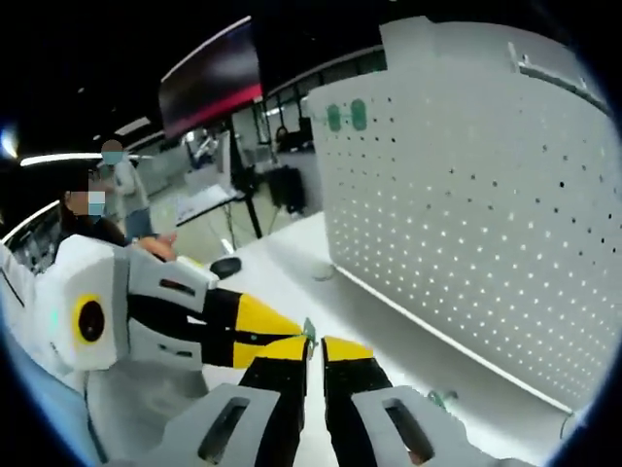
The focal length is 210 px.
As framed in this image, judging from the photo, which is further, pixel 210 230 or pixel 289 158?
pixel 210 230

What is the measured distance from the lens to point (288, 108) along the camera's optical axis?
4230 millimetres

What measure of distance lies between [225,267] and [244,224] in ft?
7.861

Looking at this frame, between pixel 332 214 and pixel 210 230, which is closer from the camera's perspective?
pixel 332 214

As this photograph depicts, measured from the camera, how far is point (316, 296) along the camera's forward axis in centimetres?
40.8

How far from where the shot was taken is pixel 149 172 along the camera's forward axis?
3.825 meters

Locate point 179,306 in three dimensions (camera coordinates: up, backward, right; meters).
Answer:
(-0.042, -0.106, -0.086)

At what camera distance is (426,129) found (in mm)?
177

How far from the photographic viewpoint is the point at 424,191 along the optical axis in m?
0.217

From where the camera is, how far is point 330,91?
250mm

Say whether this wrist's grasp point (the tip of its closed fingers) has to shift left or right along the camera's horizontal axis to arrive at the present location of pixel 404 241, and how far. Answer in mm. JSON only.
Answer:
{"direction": "right", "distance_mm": 118}

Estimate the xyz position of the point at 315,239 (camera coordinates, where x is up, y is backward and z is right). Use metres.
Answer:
(0.003, -0.594, 0.002)

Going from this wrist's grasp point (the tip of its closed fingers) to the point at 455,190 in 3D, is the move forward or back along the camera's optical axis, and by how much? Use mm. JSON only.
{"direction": "forward", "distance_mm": 54}

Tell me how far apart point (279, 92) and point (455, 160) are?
17.849ft

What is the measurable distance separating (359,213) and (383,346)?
224 mm

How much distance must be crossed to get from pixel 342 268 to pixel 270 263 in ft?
0.632

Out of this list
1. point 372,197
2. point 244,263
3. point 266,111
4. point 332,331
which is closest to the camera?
point 372,197

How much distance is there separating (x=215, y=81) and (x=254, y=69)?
168 millimetres

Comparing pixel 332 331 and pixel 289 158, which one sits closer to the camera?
pixel 332 331

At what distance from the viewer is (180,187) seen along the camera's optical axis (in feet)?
13.858

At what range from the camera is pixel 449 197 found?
7.55 inches

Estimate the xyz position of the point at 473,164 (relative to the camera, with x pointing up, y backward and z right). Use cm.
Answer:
(7.6, -15.0, 16.0)

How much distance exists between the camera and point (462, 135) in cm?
14.6

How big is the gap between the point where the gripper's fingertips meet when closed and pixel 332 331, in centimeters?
22.8

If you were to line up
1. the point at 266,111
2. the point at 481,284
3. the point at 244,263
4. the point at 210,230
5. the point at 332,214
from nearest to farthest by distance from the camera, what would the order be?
1. the point at 481,284
2. the point at 332,214
3. the point at 244,263
4. the point at 210,230
5. the point at 266,111

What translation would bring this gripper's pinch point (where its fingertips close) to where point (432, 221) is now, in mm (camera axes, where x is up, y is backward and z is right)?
(79, -96, 135)

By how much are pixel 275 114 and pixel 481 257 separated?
538.9 centimetres
